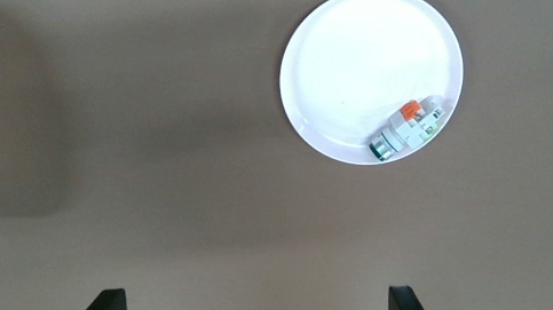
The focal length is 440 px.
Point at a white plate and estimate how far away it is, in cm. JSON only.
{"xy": [374, 49], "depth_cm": 44.9}
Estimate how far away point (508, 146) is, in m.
0.486
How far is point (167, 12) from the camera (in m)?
0.445
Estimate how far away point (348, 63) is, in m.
0.456
